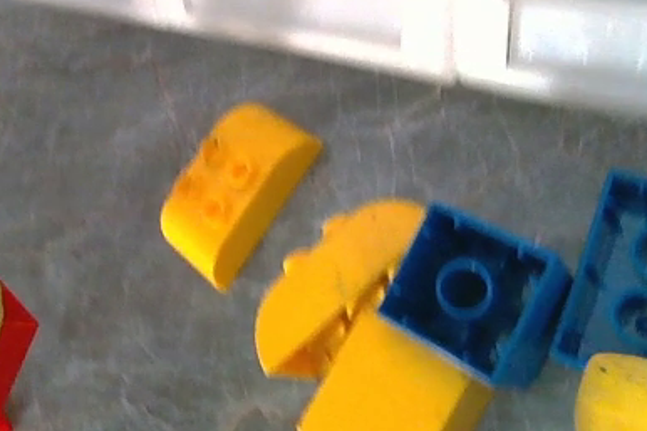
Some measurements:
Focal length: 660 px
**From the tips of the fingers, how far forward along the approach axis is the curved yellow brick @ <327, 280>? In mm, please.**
78 mm

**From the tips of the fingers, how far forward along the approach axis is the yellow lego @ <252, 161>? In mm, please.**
128 mm

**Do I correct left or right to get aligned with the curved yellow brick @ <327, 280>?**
right

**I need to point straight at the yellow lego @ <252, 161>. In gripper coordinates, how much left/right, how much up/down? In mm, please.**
right by 2 mm and down by 31 mm

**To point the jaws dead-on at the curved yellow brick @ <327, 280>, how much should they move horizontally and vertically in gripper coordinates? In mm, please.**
right by 22 mm and down by 42 mm

